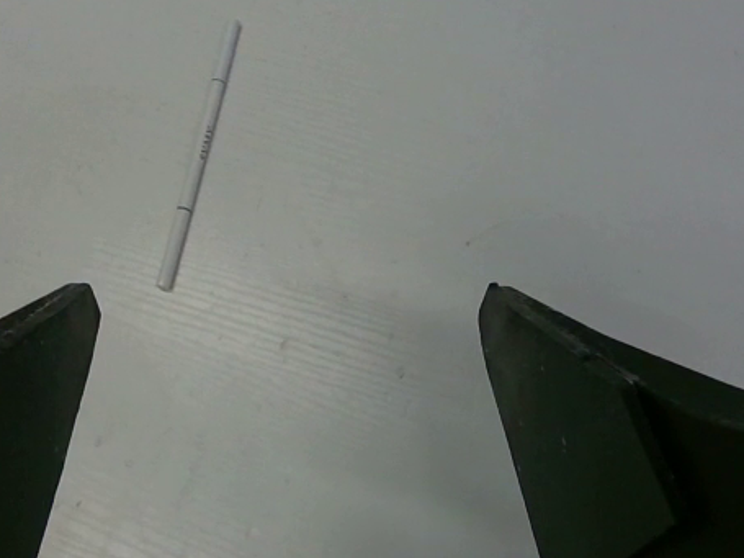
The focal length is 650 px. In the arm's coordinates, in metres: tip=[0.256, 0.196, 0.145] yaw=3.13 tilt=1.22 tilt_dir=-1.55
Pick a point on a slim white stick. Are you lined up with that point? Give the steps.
Slim white stick: at (193, 182)
Spot straight below the gripper: (321, 372)
Offset right in the image ≈ -0.062 m
Offset up in the image ≈ 0.092 m
Image right, in the arm's axes = (cos(yaw), sin(yaw)) = (cos(3.13), sin(3.13)) = (-1.000, 0.012)
Image up, in the arm's axes = (-sin(yaw), cos(yaw)) = (-0.012, -1.000)
Move = offset right · image right + offset up · image up = -0.062 · (-1.000, 0.012) + 0.092 · (-0.012, -1.000) = (0.061, -0.093) m
New position = tip + move = (0.256, 0.196) + (0.061, -0.093) = (0.317, 0.103) m
Length of the move = √(0.061² + (-0.093)²) = 0.111 m
Lined up (within 0.02 m)? 0.111 ≥ 0.02, so no
